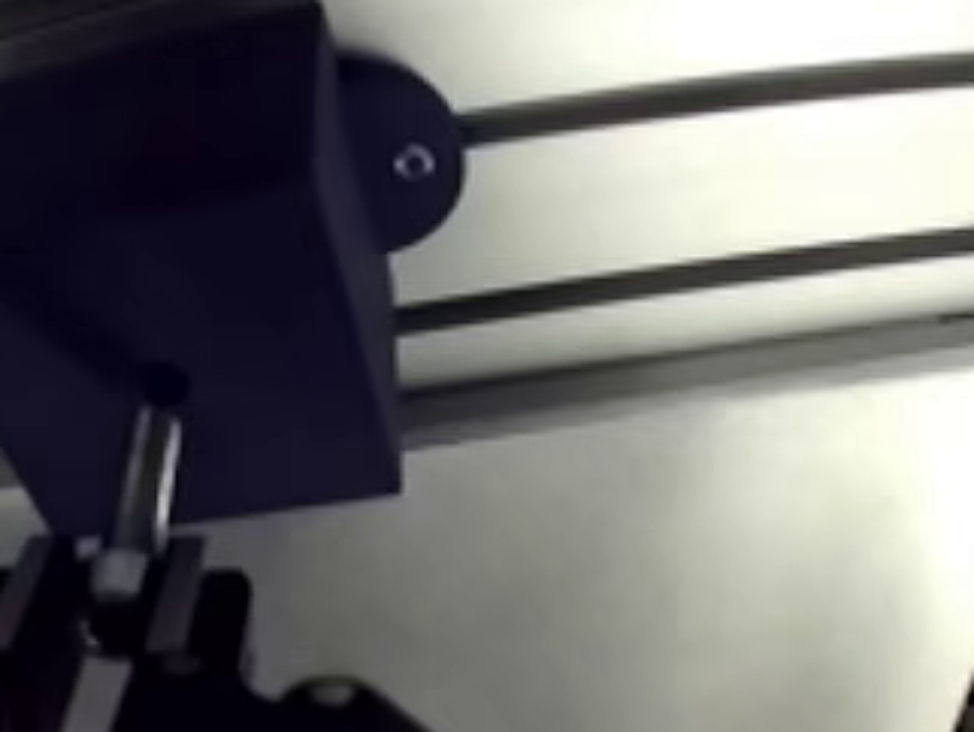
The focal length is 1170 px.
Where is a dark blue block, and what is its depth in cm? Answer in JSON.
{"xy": [143, 240], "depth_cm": 18.8}
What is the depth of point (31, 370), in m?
0.207
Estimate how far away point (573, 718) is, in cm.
39.2
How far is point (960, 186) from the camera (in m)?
0.247
